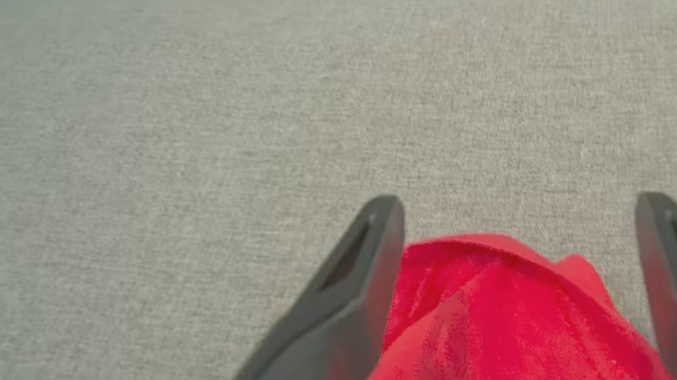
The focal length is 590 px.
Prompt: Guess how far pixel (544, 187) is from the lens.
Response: 19.6 cm.

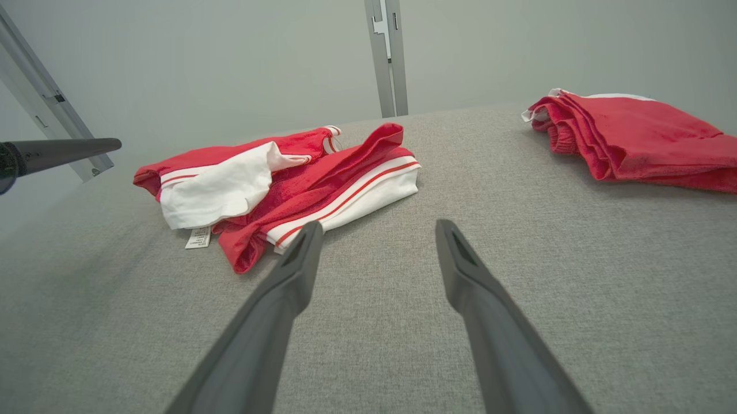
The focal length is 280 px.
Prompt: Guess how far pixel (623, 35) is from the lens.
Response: 63.3 cm.

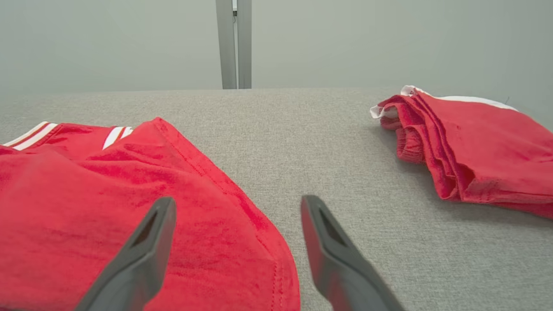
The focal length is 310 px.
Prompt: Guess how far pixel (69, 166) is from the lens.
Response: 20.6 cm.

